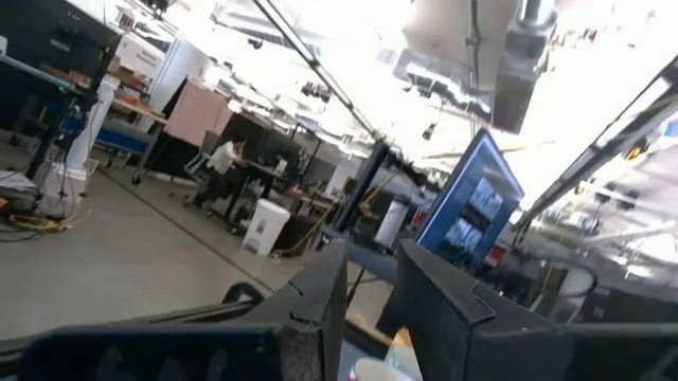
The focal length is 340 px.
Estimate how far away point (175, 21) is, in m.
4.096
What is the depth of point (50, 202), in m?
2.449
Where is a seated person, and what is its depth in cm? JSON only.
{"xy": [221, 160], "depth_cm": 387.2}
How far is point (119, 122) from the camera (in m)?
3.613
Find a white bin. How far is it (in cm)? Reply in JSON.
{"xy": [265, 224], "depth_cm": 356.6}
